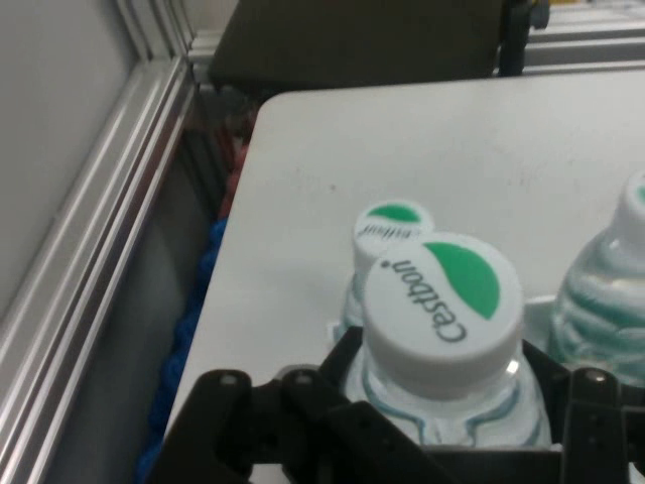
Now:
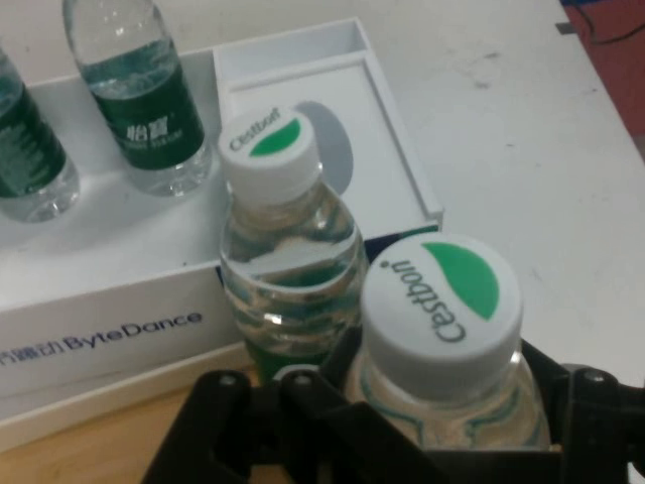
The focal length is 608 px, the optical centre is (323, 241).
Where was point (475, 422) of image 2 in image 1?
moved
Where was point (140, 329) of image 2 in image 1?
out of view
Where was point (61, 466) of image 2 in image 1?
out of view
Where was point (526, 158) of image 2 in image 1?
out of view
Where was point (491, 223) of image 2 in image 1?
out of view
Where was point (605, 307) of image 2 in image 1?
out of view
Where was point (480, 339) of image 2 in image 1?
moved
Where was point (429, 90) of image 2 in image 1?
out of view
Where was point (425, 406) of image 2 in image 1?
moved
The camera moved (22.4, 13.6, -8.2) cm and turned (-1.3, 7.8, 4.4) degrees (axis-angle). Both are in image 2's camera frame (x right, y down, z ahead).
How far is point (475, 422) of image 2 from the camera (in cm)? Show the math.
Same point in image 1: it moved, so can't triangulate
Depth by eye ≈ 14.1 cm
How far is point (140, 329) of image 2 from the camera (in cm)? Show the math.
Same point in image 1: out of view, so can't triangulate
Depth by eye ≈ 33.9 cm
